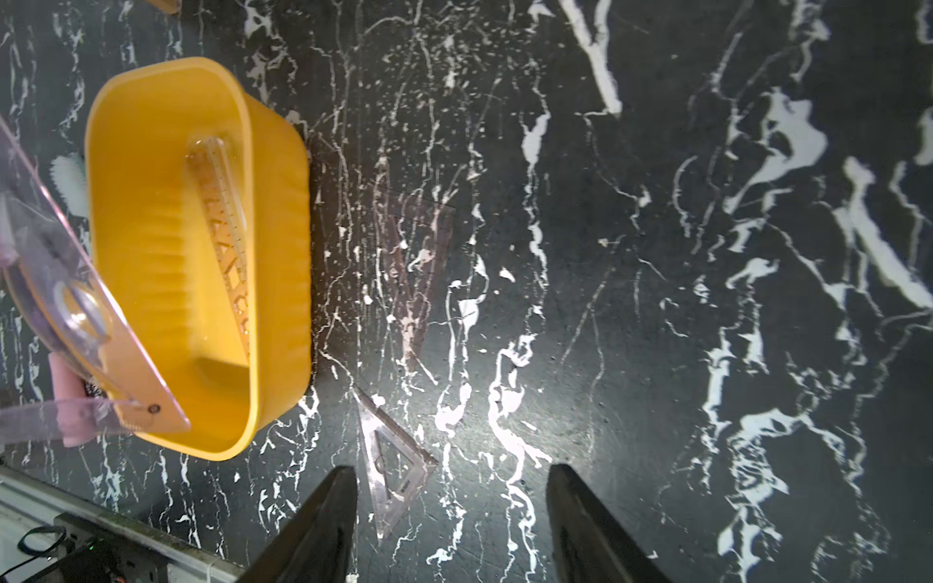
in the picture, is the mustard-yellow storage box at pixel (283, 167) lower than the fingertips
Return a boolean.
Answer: false
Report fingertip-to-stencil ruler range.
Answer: about 300 millimetres
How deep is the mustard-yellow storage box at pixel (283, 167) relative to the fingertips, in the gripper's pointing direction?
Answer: about 172 millimetres
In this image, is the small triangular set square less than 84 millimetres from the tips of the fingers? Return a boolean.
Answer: false
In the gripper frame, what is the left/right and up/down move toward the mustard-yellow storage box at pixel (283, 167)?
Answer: left by 118 millimetres / up by 61 millimetres
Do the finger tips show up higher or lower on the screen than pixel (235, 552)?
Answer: higher
